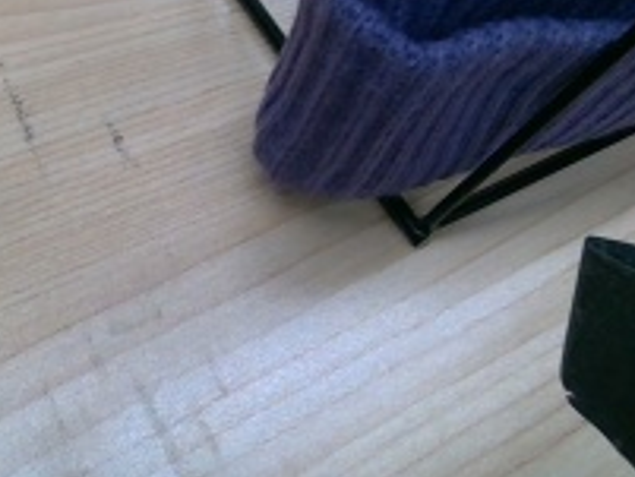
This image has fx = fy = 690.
Which has the lower depth value, pixel (589, 194) or pixel (263, 393)?
pixel (263, 393)
distance camera pixel (500, 307)
about 17.6 cm
What's the distance to pixel (105, 301) from the camera position?
about 15.7 cm
Give me the direct distance from pixel (263, 393) to pixel (105, 301).
about 4.2 cm
